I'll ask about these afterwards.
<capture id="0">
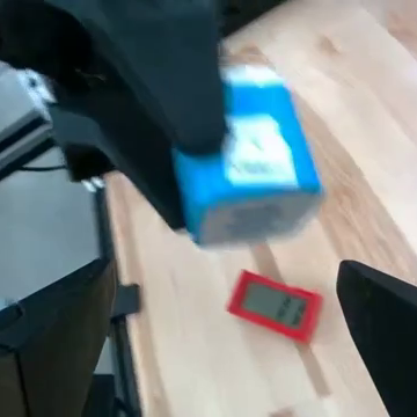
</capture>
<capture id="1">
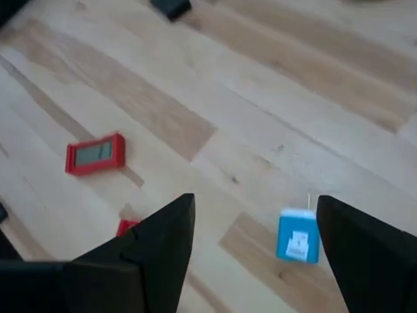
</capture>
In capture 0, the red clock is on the right.
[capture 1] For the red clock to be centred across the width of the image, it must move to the right.
